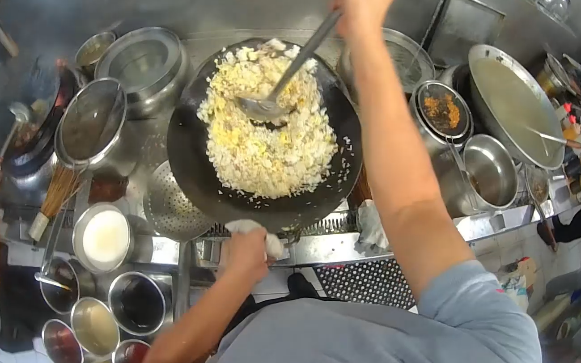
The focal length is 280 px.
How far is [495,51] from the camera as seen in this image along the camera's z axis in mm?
822

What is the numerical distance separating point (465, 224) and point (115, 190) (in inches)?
43.25

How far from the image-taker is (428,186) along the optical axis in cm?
30.5

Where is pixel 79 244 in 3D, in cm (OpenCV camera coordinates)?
(-55.1, 17.8, 55.1)

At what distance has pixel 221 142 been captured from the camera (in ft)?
2.12

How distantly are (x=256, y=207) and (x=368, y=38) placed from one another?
0.43 metres

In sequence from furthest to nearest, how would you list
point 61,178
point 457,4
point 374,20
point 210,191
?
point 457,4, point 61,178, point 210,191, point 374,20

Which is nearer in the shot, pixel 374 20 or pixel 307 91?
pixel 374 20

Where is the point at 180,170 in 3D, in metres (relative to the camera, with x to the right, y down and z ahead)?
(-0.232, -0.022, 0.549)

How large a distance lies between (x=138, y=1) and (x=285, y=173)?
0.84 meters

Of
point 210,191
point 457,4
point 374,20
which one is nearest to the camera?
point 374,20

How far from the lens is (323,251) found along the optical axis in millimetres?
699

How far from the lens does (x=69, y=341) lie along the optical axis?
481 mm

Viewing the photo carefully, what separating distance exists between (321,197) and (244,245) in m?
0.22

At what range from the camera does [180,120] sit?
591 millimetres

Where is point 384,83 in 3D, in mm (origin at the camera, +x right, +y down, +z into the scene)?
(114, -117, 303)

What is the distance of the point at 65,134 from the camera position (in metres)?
0.55

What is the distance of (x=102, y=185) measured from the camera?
0.70 meters

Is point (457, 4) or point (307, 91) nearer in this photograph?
point (307, 91)

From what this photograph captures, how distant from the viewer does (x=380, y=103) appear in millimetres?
312

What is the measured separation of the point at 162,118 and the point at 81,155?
0.36 metres

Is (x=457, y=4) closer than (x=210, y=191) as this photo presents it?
No

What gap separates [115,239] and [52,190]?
0.30 metres
